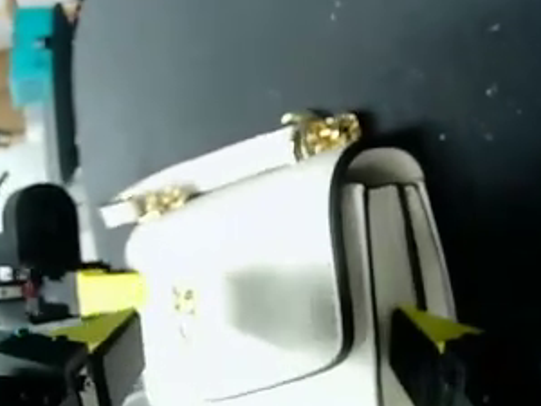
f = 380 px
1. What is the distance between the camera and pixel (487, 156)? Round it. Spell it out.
ten centimetres
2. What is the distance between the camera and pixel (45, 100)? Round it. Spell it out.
one hundred twenty-nine centimetres
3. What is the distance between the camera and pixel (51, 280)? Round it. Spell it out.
twenty-five centimetres
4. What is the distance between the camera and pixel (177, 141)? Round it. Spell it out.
twenty-seven centimetres
